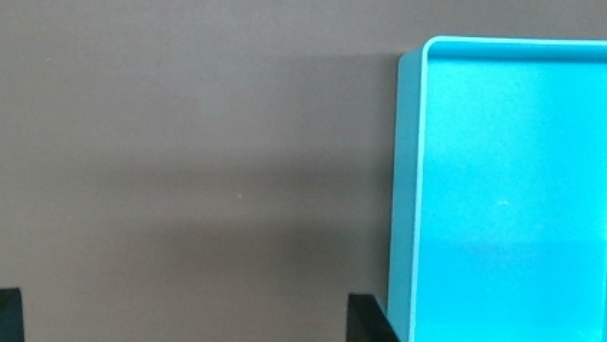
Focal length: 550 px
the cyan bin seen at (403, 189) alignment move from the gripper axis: 17.7 cm to the right; 5.8 cm down
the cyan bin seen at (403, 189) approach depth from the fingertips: 34.0 cm
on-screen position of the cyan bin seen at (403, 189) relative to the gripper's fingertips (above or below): above
